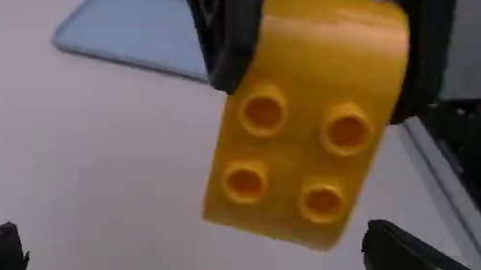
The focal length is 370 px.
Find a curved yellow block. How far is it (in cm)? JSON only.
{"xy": [294, 151], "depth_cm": 7.1}
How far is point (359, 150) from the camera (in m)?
0.07
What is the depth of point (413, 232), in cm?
35.9
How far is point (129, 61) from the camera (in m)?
0.51
